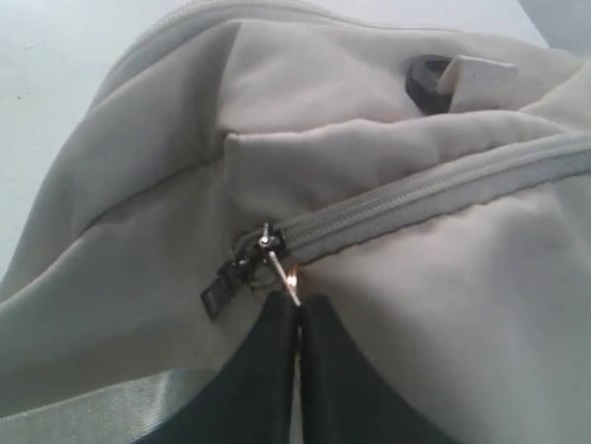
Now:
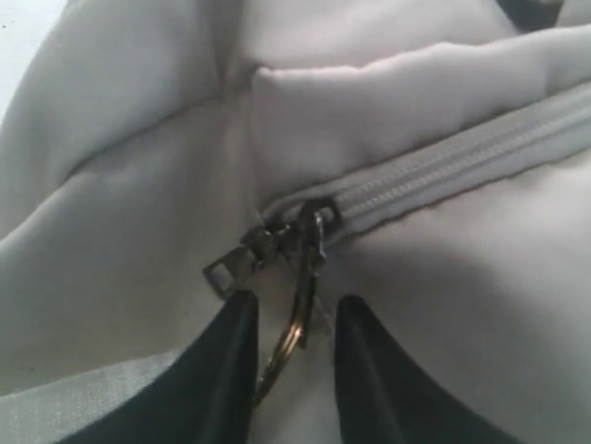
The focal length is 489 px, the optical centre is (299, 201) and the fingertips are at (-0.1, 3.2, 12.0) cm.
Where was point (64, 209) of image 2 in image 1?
[83, 253]
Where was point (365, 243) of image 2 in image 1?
[309, 271]
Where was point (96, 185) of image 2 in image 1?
[107, 234]
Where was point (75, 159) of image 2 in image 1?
[91, 215]
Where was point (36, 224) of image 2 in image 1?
[62, 265]
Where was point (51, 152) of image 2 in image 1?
[74, 211]
